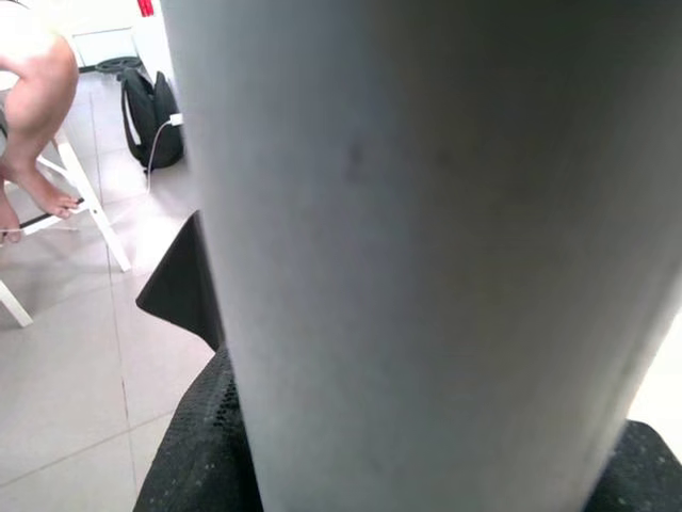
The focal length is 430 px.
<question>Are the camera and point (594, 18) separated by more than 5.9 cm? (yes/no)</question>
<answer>No.</answer>
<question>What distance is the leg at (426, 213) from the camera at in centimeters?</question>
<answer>About 4.5 cm.</answer>
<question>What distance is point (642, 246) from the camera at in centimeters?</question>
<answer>Depth: 4.8 cm.</answer>
